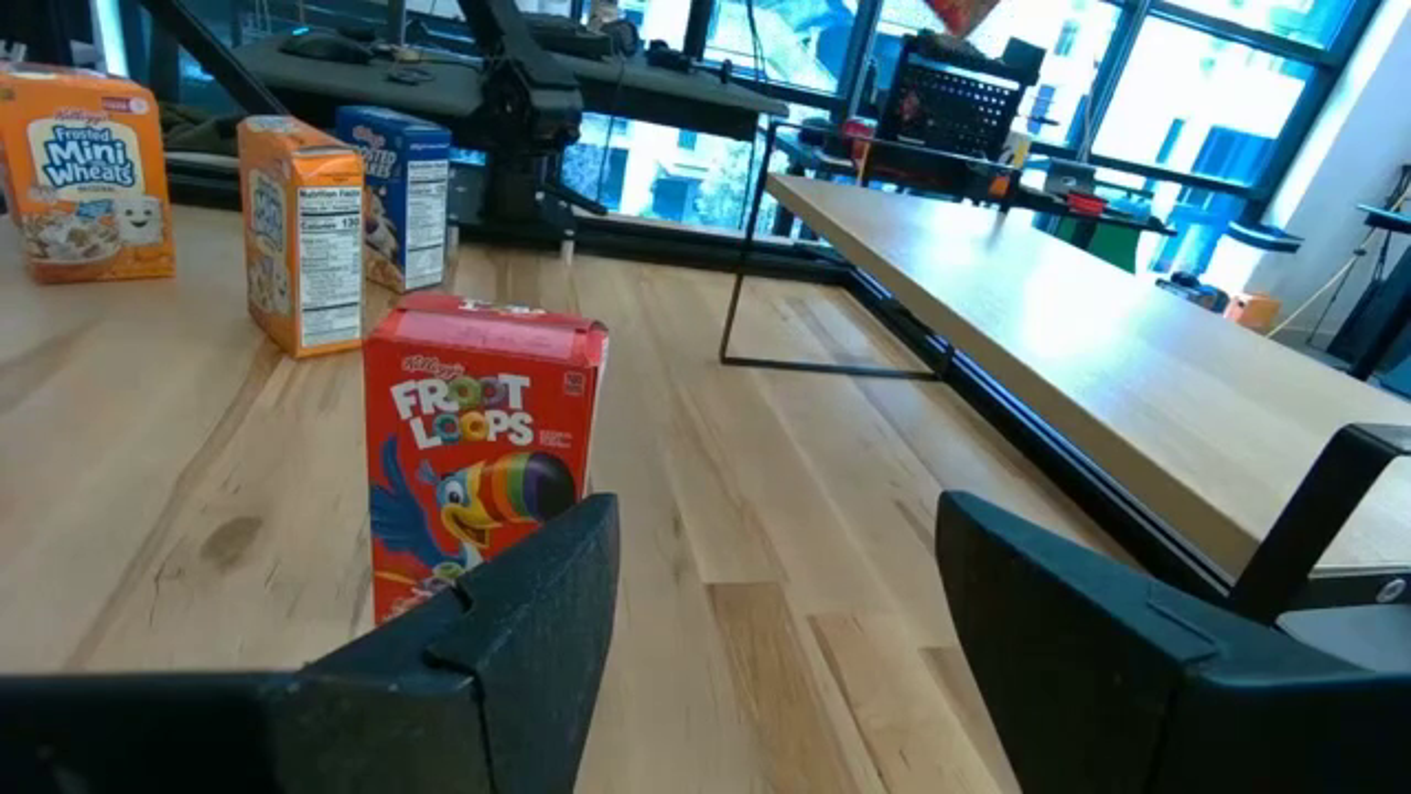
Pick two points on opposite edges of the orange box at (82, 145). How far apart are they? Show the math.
Physical size ≈ 12.5 cm
Edge pixels: (78, 71), (90, 278)
Apparent size = sqrt((90 - 78)^2 + (278 - 71)^2) = 207 px
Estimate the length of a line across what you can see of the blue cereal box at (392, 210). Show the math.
Physical size ≈ 12.8 cm
Edge pixels: (392, 111), (392, 287)
Apparent size = 287 - 111 = 176 px
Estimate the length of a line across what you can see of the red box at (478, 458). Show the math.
Physical size ≈ 7.2 cm
Edge pixels: (369, 458), (587, 458)
Apparent size = 587 - 369 = 218 px
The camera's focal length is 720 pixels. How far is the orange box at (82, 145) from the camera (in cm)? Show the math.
Depth = focal length * physical size / apparent size = 720 * 12.5 / 207 = 43.5 cm
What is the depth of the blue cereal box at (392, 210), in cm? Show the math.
Depth = focal length * physical size / apparent size = 720 * 12.8 / 176 = 52.4 cm
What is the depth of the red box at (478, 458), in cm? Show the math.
Depth = focal length * physical size / apparent size = 720 * 7.2 / 218 = 23.8 cm
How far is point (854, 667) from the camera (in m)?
0.306
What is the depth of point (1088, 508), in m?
0.472
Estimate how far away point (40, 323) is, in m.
0.406
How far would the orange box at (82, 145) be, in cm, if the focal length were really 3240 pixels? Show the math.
Depth = focal length * physical size / apparent size = 3240 * 12.5 / 207 = 195.7 cm
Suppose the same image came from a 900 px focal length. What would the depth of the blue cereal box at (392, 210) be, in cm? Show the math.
Depth = focal length * physical size / apparent size = 900 * 12.8 / 176 = 65.5 cm
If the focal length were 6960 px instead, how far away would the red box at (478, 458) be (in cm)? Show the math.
Depth = focal length * physical size / apparent size = 6960 * 7.2 / 218 = 229.9 cm
